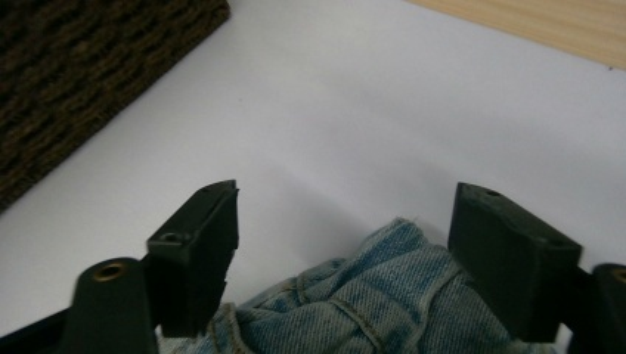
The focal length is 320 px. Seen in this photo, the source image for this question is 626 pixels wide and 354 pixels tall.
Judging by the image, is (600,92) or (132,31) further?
(132,31)

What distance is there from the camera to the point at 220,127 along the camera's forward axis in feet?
0.574

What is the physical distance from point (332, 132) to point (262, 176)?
0.135 ft

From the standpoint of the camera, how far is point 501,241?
7.3 cm

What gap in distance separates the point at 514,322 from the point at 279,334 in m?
0.055

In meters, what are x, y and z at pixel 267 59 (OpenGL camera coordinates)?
(-0.027, 0.070, -0.192)

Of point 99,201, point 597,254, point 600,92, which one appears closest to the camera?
point 597,254

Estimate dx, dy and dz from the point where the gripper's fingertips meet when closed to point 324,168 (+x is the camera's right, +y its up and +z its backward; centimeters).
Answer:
(-0.4, 1.0, -3.9)

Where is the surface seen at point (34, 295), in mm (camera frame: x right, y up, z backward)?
(-130, -56, -149)

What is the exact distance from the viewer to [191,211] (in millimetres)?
77

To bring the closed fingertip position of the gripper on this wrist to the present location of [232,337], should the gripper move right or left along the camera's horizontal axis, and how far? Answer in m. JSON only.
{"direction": "left", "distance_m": 0.029}

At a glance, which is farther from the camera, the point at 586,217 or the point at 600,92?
the point at 600,92

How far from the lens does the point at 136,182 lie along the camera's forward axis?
0.168m

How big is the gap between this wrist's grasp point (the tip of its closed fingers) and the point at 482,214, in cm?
4.7

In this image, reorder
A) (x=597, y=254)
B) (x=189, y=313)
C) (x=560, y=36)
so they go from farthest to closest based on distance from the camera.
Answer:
(x=560, y=36) > (x=597, y=254) > (x=189, y=313)

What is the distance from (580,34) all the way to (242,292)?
0.232m

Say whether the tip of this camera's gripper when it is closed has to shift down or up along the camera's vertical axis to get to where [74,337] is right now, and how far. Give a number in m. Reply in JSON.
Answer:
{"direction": "down", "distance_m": 0.017}

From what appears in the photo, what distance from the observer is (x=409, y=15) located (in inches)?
7.37

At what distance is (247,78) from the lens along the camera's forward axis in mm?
188

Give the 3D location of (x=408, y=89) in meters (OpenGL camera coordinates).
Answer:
(0.049, 0.045, -0.163)

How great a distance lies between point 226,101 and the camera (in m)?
0.183

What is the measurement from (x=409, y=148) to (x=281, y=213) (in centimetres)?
6.6

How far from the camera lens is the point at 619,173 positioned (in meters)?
0.126

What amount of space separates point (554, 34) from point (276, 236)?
7.86 inches

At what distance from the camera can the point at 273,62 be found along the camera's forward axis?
0.190 m

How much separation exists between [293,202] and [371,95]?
70 millimetres

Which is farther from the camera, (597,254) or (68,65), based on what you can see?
(68,65)
